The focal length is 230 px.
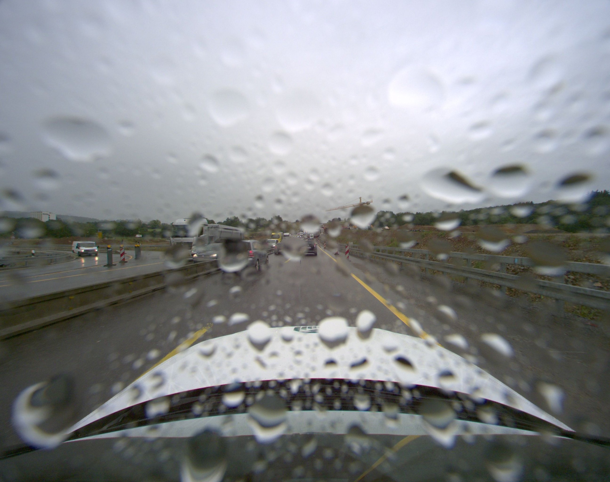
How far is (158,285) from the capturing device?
7.29m

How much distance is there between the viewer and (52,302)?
171 inches

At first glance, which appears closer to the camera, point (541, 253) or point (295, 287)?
point (295, 287)

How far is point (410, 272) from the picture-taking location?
1120cm

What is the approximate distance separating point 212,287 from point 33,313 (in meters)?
8.09

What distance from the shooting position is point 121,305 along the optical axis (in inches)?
225

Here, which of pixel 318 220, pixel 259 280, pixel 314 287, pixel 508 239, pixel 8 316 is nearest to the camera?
pixel 8 316

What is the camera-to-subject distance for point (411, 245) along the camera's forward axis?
1033 inches

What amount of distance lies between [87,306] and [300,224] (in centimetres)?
1876

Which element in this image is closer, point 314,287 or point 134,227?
point 314,287

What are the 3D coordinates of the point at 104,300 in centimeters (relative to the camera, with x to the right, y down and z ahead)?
(-480, 140, 536)

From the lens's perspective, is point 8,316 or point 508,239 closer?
point 8,316

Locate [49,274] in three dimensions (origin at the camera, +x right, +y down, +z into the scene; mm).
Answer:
(-13533, 1802, 11880)

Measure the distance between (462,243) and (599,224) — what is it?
8.26 meters

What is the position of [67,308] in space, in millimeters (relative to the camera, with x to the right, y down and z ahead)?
(-4833, 1365, 4565)

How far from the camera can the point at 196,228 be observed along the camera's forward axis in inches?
818

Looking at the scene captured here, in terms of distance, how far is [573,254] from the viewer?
10.3 metres

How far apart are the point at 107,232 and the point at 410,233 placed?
3250 centimetres

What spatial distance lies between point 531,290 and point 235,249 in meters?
9.83

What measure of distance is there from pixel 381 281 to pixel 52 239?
109643 millimetres

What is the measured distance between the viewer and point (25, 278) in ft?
34.9

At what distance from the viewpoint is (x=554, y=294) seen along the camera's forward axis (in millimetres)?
4391

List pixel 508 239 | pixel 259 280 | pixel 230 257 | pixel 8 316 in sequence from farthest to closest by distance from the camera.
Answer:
pixel 508 239 > pixel 230 257 > pixel 259 280 > pixel 8 316
